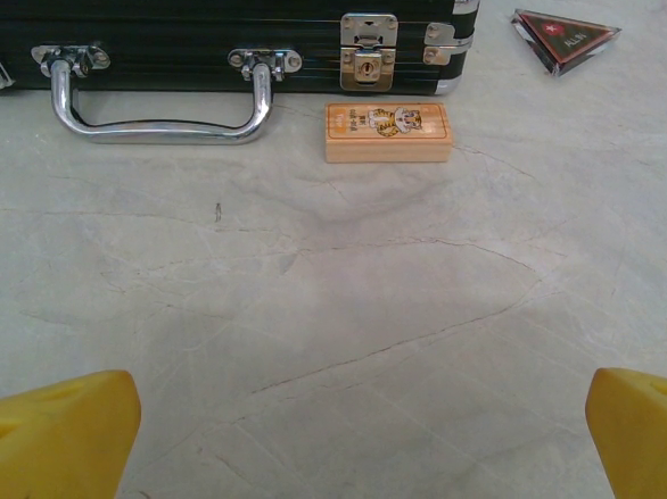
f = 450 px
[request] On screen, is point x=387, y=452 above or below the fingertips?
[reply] below
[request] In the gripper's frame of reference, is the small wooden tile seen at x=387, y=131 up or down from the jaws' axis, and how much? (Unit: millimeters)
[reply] 20 mm up
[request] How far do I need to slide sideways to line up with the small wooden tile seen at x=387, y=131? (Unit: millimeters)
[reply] 14 mm right
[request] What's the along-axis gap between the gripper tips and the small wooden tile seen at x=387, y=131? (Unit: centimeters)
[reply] 14.3 cm
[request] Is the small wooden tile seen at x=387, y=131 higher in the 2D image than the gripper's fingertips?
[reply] yes
